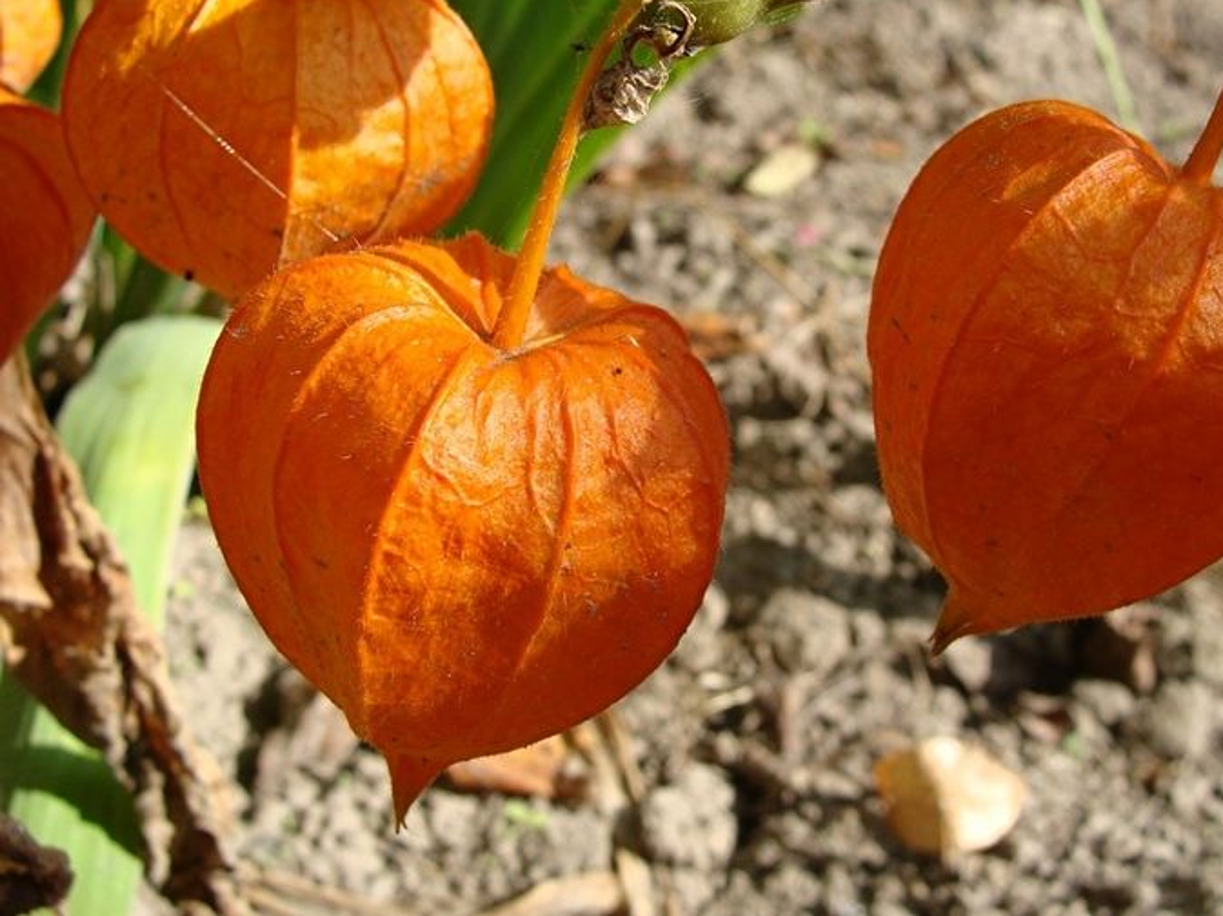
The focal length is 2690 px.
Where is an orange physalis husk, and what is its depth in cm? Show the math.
Location: (460, 493)
Endpoints: (231, 318), (667, 651)
Apparent span = sqrt((667 - 231)^2 + (651 - 318)^2) = 549 px
True span ≈ 5.1 cm
Distance = focal length * true span / apparent span = 2690 * 5.1 / 549 = 25.0 cm
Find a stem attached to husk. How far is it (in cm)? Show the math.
Location: (555, 191)
Endpoints: (500, 348), (624, 2)
Apparent span = sqrt((624 - 500)^2 + (348 - 2)^2) = 368 px
True span ≈ 3.5 cm
Distance = focal length * true span / apparent span = 2690 * 3.5 / 368 = 25.6 cm
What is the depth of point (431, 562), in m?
0.244
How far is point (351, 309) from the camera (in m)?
0.256
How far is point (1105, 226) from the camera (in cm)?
25.3
